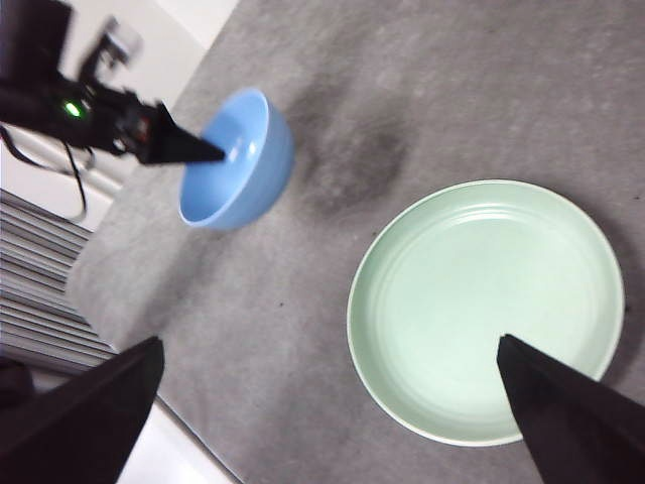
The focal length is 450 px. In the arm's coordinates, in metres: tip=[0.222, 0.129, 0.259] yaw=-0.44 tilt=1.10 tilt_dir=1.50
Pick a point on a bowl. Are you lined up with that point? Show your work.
Bowl: pixel (237, 162)
Spot straight below the gripper: (549, 468)
Error right in the picture ≈ -0.201 m
Error up in the picture ≈ 0.280 m
Picture right, in the arm's axes = (cos(yaw), sin(yaw)) = (cos(-0.44), sin(-0.44)) = (0.905, -0.426)
Picture up, in the arm's axes = (-sin(yaw), cos(yaw)) = (0.426, 0.905)
Move = error right · picture right + error up · picture up = -0.201 · (0.905, -0.426) + 0.280 · (0.426, 0.905) = (-0.063, 0.339) m
Target = tip + move = (0.222, 0.129) + (-0.063, 0.339) = (0.159, 0.468) m
Distance to move = √((-0.063)² + 0.339²) = 0.345 m
Lined up (within 0.02 m)? 0.345 ≥ 0.02, so no
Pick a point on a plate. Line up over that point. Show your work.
Plate: pixel (486, 308)
Spot straight below the gripper: (549, 468)
Error right in the picture ≈ -0.015 m
Error up in the picture ≈ 0.109 m
Picture right, in the arm's axes = (cos(yaw), sin(yaw)) = (cos(-0.44), sin(-0.44)) = (0.905, -0.426)
Picture up, in the arm's axes = (-sin(yaw), cos(yaw)) = (0.426, 0.905)
Move = error right · picture right + error up · picture up = -0.015 · (0.905, -0.426) + 0.109 · (0.426, 0.905) = (0.033, 0.105) m
Target = tip + move = (0.222, 0.129) + (0.033, 0.105) = (0.255, 0.234) m
Distance to move = √(0.033² + 0.105²) = 0.110 m
Already lined up (within 0.02 m)? 0.110 ≥ 0.02, so no
